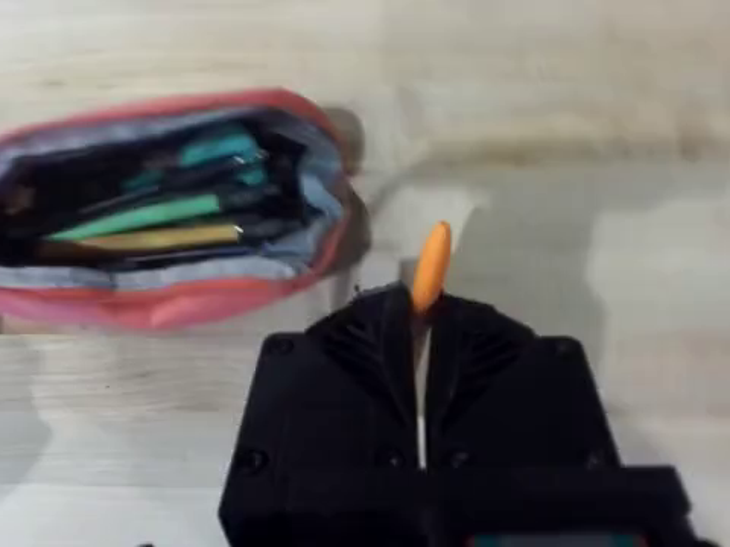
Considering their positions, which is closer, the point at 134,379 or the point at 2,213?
the point at 2,213

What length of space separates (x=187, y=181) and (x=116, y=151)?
35 millimetres

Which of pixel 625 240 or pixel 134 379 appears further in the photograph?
pixel 134 379

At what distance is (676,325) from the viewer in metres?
0.288

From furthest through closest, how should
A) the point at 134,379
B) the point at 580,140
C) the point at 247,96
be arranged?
the point at 134,379, the point at 580,140, the point at 247,96

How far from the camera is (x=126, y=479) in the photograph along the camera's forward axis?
0.349 metres

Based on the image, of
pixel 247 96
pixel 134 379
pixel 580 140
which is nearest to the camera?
pixel 247 96

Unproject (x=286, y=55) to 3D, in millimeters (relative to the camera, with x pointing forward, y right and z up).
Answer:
(313, -43, 121)

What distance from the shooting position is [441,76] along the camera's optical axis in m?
0.299

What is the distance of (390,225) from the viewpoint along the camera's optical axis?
311mm

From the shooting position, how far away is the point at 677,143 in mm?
280

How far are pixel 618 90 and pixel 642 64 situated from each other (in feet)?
0.059

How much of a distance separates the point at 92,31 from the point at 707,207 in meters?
0.356

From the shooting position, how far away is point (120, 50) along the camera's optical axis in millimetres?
329

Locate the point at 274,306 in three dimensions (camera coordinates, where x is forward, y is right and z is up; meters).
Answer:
(0.326, -0.051, -0.019)

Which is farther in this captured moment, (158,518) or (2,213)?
(158,518)

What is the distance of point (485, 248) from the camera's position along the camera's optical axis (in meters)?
0.303

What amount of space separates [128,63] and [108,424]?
212 mm

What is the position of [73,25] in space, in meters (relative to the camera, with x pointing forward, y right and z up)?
(0.333, -0.165, 0.142)

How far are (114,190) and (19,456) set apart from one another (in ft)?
0.606

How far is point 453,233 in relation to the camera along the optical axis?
12.00 inches

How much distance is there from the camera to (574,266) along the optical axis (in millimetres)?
295

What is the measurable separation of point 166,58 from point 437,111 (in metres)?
0.157
